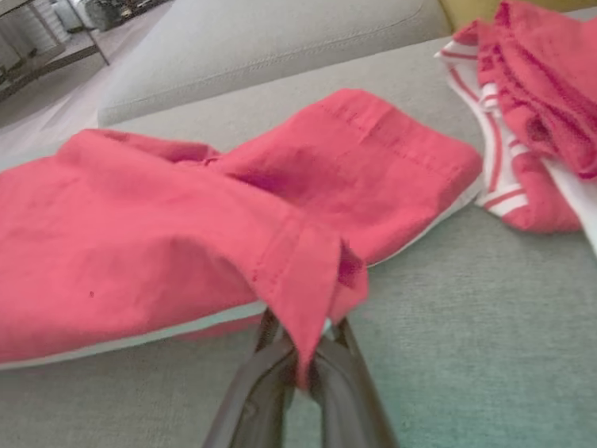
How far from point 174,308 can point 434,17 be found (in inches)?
21.56

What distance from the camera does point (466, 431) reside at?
124 millimetres

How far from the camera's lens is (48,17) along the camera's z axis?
2.94 metres

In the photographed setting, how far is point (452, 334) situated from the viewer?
14.7 cm

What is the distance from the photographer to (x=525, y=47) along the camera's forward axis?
0.656 ft

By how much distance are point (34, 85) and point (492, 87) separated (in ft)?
9.49

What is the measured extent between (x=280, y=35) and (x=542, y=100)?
457 mm

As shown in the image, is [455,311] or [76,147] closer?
[455,311]

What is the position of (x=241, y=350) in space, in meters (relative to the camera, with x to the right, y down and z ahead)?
(-0.025, 0.056, 0.168)

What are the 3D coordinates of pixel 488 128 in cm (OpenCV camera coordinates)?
(10.3, -5.2, 21.5)

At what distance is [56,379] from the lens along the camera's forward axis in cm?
19.0

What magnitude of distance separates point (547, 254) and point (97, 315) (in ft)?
0.59

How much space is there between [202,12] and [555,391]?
30.57 inches

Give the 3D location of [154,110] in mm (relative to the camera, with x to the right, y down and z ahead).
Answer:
(-215, -169, 602)

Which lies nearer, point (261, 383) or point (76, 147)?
point (261, 383)

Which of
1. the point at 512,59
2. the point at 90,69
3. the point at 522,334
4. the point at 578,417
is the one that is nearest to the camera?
the point at 578,417

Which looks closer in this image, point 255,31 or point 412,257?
point 412,257

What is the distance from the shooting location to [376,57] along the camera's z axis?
35.4 centimetres

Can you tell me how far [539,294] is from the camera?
147 millimetres

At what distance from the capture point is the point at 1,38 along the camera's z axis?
2.50 metres

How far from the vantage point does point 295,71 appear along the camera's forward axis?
1.794 ft

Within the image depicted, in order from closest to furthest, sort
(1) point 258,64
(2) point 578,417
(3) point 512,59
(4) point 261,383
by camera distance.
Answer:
(4) point 261,383, (2) point 578,417, (3) point 512,59, (1) point 258,64

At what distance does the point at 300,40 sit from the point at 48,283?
483mm
